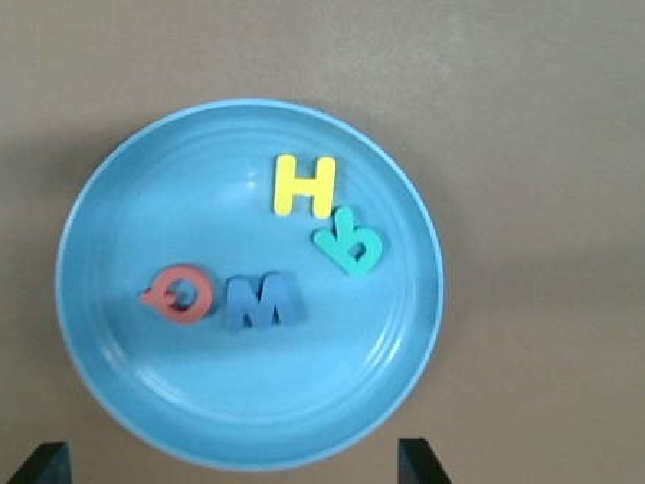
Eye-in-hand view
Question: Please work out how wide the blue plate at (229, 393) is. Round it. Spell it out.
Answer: Twenty centimetres.

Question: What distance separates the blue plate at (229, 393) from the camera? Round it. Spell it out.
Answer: Thirty-two centimetres.

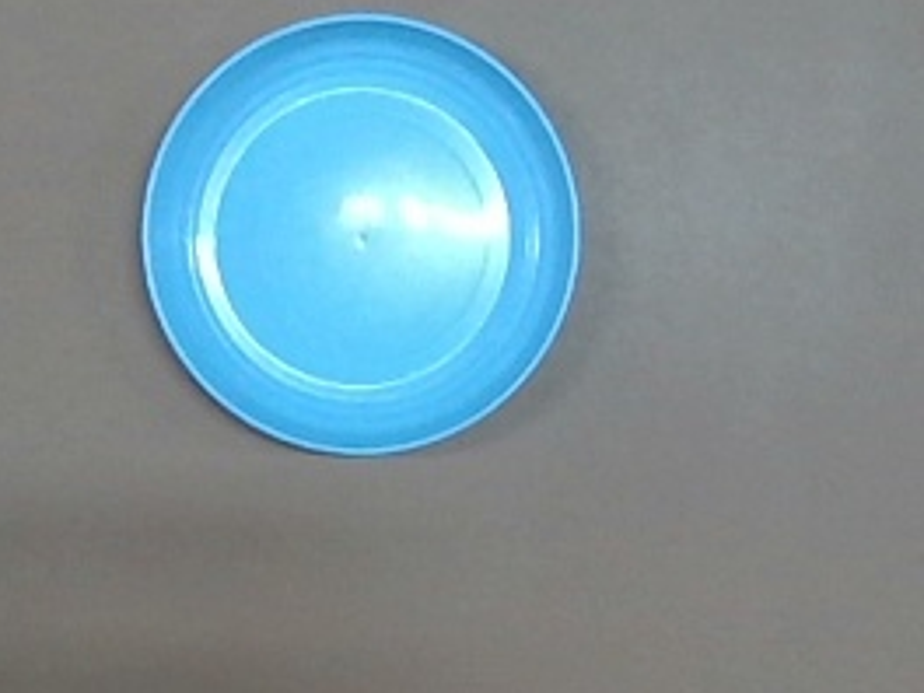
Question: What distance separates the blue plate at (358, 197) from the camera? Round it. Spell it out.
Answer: Sixty-three centimetres.

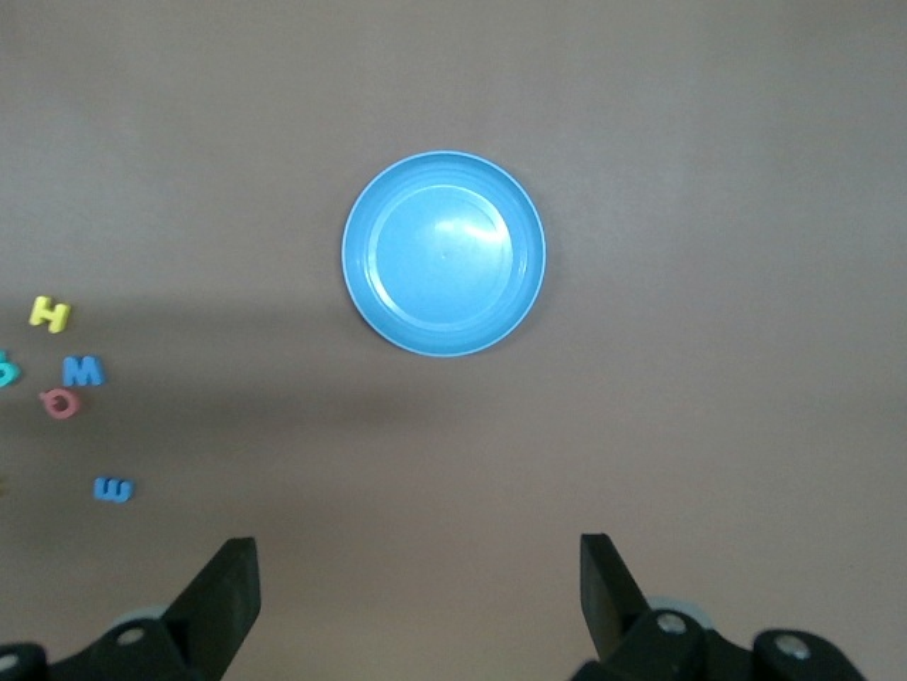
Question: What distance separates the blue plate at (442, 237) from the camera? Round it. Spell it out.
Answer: Fifty-five centimetres.

